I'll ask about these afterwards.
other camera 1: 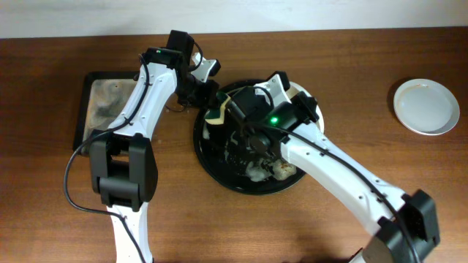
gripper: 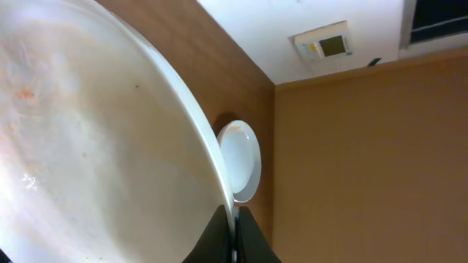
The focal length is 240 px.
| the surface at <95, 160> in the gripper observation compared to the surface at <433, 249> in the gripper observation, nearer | The surface at <95, 160> in the gripper observation |
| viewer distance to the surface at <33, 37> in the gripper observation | 9 cm |
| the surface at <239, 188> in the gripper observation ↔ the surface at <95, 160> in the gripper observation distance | 47 cm |
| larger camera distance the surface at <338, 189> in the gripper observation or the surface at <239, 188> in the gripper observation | The surface at <338, 189> in the gripper observation |
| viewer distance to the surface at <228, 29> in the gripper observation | 58 cm |
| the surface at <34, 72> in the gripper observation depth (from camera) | 10 cm |
